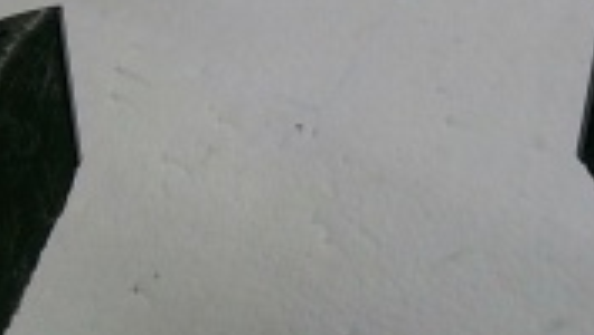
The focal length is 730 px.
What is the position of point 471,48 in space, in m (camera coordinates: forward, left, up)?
(0.220, -0.053, 0.036)

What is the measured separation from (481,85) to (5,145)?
0.155 metres

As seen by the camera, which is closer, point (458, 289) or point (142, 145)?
point (458, 289)

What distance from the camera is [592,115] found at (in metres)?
0.111

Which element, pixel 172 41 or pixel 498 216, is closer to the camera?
pixel 498 216

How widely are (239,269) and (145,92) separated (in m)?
0.067

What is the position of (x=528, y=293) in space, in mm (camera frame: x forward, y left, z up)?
(174, -53, -29)

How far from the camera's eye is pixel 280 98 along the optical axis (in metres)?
0.212

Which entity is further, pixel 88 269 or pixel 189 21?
pixel 189 21

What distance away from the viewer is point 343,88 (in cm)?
21.3

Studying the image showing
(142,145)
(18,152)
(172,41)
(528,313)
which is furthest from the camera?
(172,41)

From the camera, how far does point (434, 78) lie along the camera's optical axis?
0.701 ft

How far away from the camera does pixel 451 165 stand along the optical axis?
0.196m

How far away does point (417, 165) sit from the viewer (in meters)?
0.196

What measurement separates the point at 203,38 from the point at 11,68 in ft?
0.472

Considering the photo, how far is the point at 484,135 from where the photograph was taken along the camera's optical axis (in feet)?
0.657

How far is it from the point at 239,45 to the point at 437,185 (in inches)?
3.03

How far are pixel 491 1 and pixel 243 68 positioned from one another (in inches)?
3.26

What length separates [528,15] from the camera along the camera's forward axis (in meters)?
0.227

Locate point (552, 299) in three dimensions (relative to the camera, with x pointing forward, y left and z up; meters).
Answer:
(0.173, -0.058, -0.030)

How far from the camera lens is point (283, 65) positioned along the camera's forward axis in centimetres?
22.0

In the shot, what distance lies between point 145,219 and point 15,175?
0.103 metres

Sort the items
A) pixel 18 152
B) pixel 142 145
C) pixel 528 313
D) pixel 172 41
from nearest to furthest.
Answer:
pixel 18 152 < pixel 528 313 < pixel 142 145 < pixel 172 41
